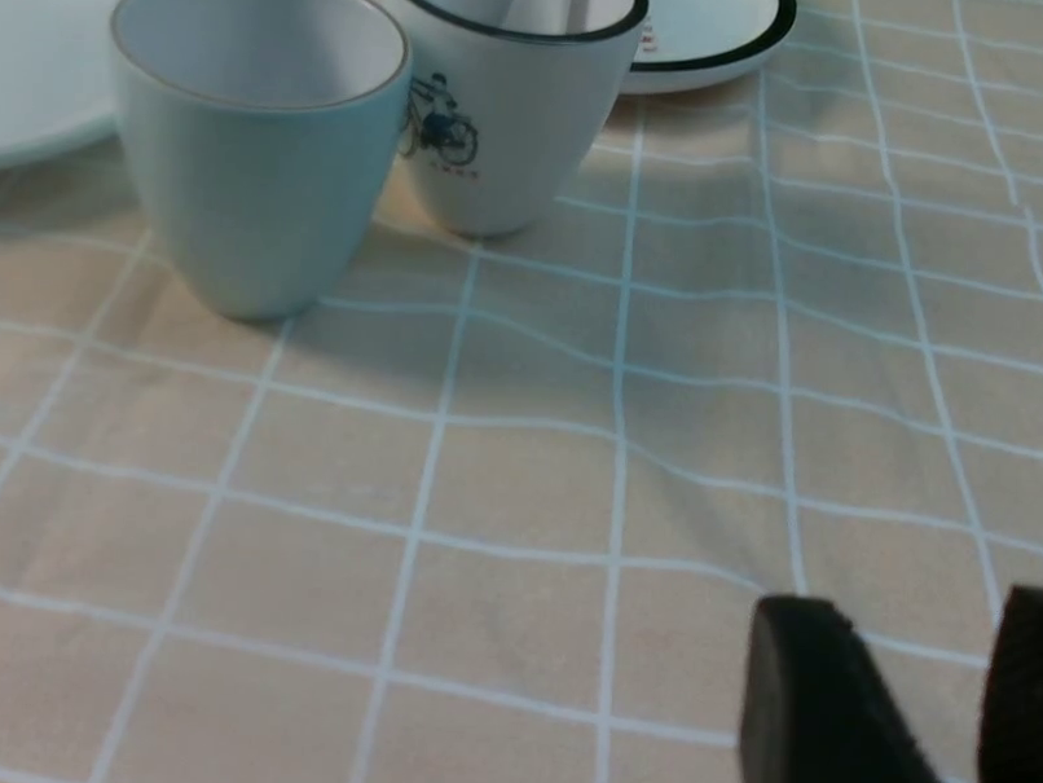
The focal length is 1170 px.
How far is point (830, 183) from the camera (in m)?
0.434
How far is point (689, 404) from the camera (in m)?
0.331
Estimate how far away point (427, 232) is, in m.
0.372
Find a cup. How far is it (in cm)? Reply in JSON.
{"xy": [256, 56], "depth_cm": 32.4}
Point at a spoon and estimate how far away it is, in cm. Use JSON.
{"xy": [538, 13], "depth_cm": 36.5}
